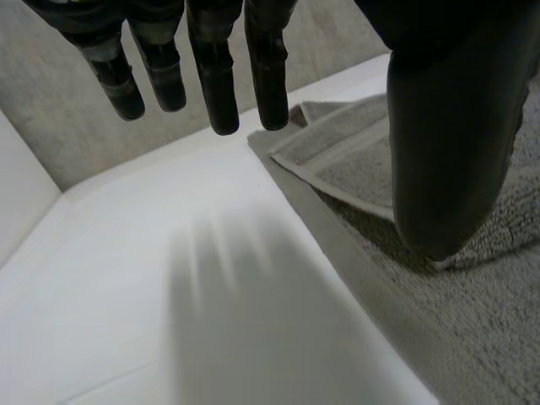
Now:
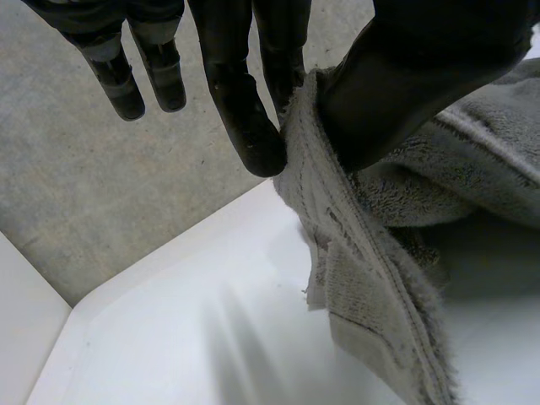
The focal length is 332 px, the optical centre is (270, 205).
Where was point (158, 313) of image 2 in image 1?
[139, 201]
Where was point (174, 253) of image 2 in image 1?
[167, 155]
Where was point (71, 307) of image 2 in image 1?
[61, 191]
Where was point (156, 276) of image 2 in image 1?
[145, 172]
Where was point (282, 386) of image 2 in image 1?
[237, 265]
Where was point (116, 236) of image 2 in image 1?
[112, 130]
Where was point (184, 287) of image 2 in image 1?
[168, 182]
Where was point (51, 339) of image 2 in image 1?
[38, 215]
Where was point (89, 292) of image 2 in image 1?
[81, 181]
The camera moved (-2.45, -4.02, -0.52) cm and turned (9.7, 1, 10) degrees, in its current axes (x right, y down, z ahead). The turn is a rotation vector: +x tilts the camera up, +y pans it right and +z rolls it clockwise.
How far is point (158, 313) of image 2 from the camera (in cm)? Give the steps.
In image 1: (139, 201)
Lens distortion: small
Corrected for the turn = (139, 201) rotated by (-9.7, -1, -10) degrees = (136, 282)
Parallax in y = 282 - 313 = -31 px
Pixels from centre = 282 - 205 = 77 px
Depth = (focal length * move down - pixels from centre * move ahead) / parallax = (332 * (-4.02) - 77 * (-0.52)) / (-31) = (-1334.64 - (-40.04)) / (-31) = -1294.6 / (-31) = 41.8 cm
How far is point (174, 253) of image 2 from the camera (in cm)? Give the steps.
In image 1: (167, 155)
Lens distortion: small
Corrected for the turn = (167, 155) rotated by (-9.7, -1, -10) degrees = (159, 230)
Parallax in y = 230 - 253 = -23 px
Pixels from centre = 230 - 205 = 25 px
Depth = (focal length * move down - pixels from centre * move ahead) / parallax = (332 * (-4.02) - 25 * (-0.52)) / (-23) = (-1334.64 - (-13)) / (-23) = -1321.64 / (-23) = 57.5 cm
